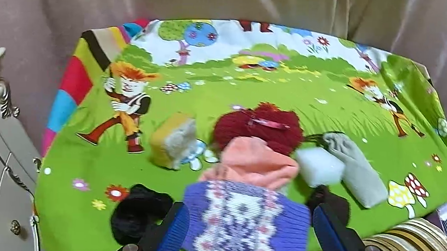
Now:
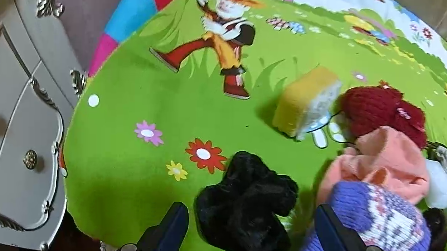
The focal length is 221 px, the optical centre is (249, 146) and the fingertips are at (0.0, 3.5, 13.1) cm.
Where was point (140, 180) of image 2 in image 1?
[78, 213]
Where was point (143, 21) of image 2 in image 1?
[69, 115]
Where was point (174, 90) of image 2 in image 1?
[95, 157]
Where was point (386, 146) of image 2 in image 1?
[228, 151]
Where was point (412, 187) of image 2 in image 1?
[269, 174]
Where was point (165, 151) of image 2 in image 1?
[91, 194]
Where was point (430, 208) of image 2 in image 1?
[315, 187]
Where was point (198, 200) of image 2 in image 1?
[111, 219]
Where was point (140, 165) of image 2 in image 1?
[77, 204]
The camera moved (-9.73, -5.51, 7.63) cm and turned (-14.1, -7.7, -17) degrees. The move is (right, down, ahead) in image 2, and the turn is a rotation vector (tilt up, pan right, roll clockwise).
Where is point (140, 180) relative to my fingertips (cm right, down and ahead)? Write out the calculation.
In image 1: (78, 213)
Lens distortion: large, but it has little effect on this depth
With the camera's turn undone = (78, 213) rotated by (14.1, 7.7, 17) degrees = (120, 111)
Shift in y = 111 − 180 = -69 px
Pixels from centre = 111 − 146 = -35 px
Depth = (focal length × move down − pixels from centre × move ahead) / shift = (221 × (-5.51) − (-35) × 7.63) / (-69) = (-1217.71 − (-267.05)) / (-69) = -950.66 / (-69) = 13.8 cm
Right of the camera ≈ -7.5 cm
Down from the camera ≈ 2.3 cm
From the fingertips = (right, down, depth) − fingertips = (-7.5, 2.3, 13.8) − (0.0, 3.5, 13.1) = (-7.5, -1.2, 0.7) cm
Would closing now pinch that exact spot? no
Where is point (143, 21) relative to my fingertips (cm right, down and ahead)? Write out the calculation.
In image 1: (69, 115)
Lens distortion: too large to triangulate
Depth ≈ 17.2 cm
Right of the camera ≈ -10.3 cm
Down from the camera ≈ -12.2 cm
From the fingertips = (right, down, depth) − fingertips = (-10.3, -12.2, 17.2) − (0.0, 3.5, 13.1) = (-10.3, -15.7, 4.1) cm
Would closing now pinch that exact spot? no
